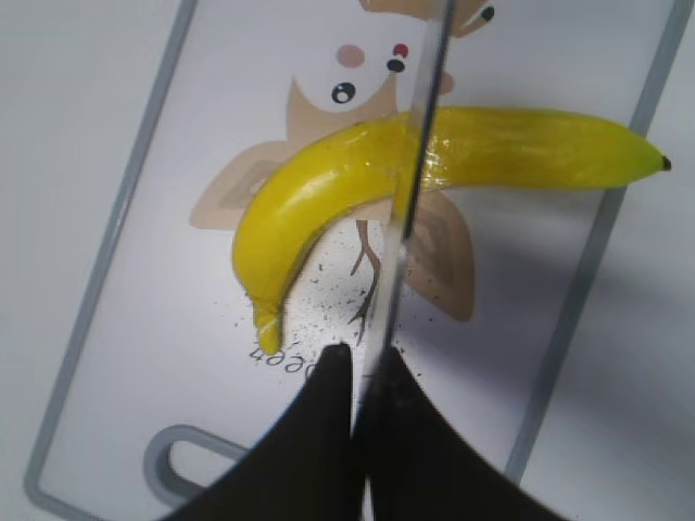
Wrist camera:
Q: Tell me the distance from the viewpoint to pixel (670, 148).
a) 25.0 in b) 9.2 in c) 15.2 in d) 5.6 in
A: b)
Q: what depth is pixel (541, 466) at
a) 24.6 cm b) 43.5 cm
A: a)
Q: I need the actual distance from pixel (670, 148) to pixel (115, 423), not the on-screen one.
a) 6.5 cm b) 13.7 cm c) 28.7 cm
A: c)
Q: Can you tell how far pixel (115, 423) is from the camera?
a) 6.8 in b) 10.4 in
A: b)
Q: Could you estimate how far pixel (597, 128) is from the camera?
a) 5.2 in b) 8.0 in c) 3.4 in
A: b)
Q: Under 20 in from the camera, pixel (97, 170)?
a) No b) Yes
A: b)
